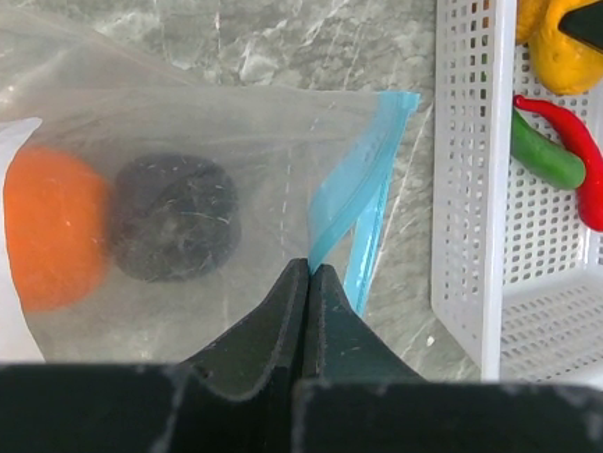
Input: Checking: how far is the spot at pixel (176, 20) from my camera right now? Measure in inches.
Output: Roughly 12.2 in.
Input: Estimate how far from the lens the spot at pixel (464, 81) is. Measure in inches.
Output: Roughly 13.6 in.
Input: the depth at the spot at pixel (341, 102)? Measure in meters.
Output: Roughly 0.367 m.
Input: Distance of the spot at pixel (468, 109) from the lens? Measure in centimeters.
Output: Roughly 34.0 cm.
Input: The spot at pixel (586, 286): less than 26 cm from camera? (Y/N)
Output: N.
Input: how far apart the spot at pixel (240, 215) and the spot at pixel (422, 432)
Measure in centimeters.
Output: Roughly 32.4 cm.
